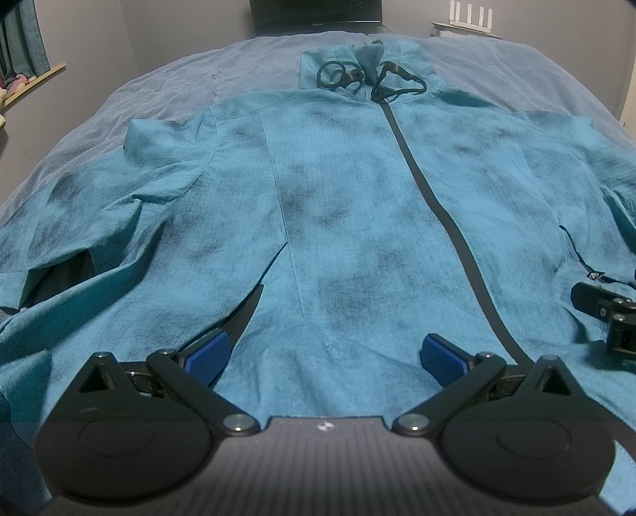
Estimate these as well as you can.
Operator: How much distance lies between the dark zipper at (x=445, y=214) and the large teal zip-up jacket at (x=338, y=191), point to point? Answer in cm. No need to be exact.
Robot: 10 cm.
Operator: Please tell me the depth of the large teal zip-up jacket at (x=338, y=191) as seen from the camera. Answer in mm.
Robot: 283 mm.
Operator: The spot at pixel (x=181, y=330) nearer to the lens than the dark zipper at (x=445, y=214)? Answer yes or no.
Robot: Yes.
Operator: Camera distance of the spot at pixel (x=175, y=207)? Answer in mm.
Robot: 268 mm.
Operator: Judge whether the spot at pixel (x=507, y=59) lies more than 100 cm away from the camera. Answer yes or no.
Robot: No.
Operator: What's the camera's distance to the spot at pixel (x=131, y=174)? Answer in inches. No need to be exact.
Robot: 13 in.
